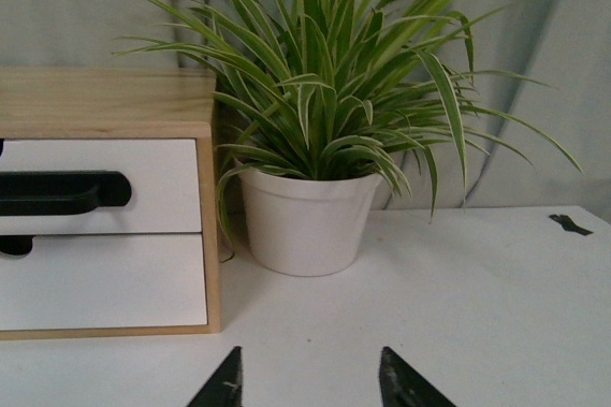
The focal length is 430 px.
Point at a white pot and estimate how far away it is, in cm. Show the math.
Pixel: (306, 223)
Endpoints: (247, 221), (363, 225)
Span in pixels = sqrt((363 - 247)^2 + (225 - 221)^2) = 116 px
True span: about 13.5 cm
Depth = focal length * true span / span in pixels = 430 * 13.5 / 116 = 50.0 cm
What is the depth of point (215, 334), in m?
0.42
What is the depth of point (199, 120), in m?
0.31
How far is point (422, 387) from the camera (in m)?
0.08
